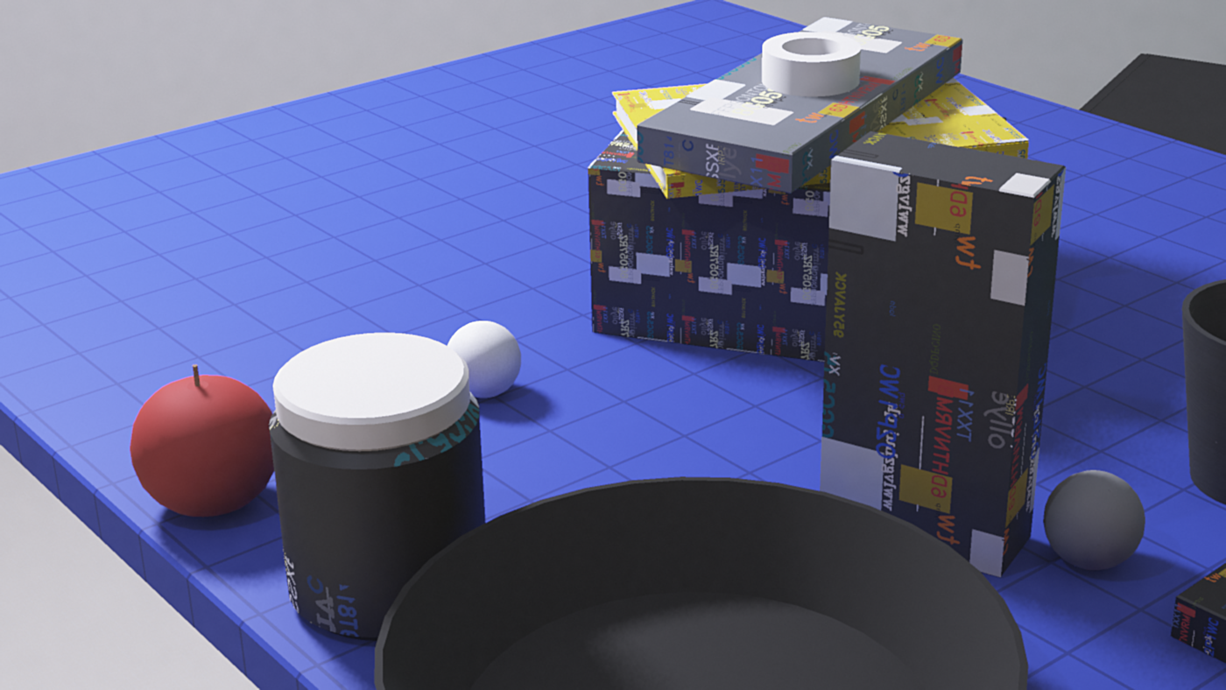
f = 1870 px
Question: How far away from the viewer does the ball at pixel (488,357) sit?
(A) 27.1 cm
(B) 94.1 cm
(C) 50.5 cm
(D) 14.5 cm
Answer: (B)

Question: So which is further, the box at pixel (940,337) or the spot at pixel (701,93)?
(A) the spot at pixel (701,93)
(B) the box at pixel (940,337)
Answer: (A)

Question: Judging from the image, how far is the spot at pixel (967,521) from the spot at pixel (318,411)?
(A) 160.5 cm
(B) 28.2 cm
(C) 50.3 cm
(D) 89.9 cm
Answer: (B)

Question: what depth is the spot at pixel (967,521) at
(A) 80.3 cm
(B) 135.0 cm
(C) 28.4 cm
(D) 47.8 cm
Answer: (A)

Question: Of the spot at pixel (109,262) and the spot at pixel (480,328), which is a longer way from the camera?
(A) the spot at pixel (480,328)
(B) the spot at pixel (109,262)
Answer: (B)

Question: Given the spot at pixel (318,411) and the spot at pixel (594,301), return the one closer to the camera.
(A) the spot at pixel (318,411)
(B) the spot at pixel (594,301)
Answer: (A)

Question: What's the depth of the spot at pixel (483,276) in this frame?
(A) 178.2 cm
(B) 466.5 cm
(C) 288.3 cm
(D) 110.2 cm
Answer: (D)

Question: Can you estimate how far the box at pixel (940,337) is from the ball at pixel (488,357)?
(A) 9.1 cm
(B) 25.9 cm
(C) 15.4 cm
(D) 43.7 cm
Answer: (B)

